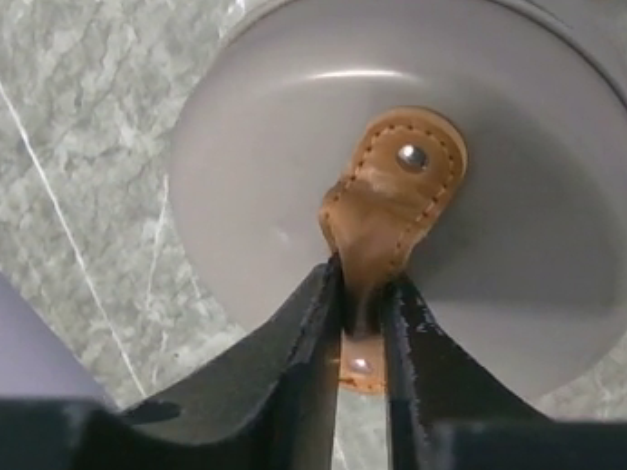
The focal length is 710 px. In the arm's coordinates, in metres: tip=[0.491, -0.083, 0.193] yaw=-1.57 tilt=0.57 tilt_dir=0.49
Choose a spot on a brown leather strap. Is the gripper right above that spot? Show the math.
Brown leather strap: pixel (401, 178)
Where the gripper would land: (364, 281)
Error right in the picture ≈ 0.011 m
Error up in the picture ≈ 0.029 m
Picture right, in the arm's axes = (cos(yaw), sin(yaw)) = (cos(-1.57), sin(-1.57)) = (0.001, -1.000)
Picture up, in the arm's axes = (-sin(yaw), cos(yaw)) = (1.000, 0.001)
Move = error right × picture right + error up × picture up = 0.011 × (0.001, -1.000) + 0.029 × (1.000, 0.001) = (0.029, -0.011) m
Goal = tip + move = (0.491, -0.083) + (0.029, -0.011) = (0.520, -0.094) m
Length of the move = √(0.029² + (-0.011)²) = 0.031 m
Lined up (within 0.02 m)? 0.031 ≥ 0.02, so no
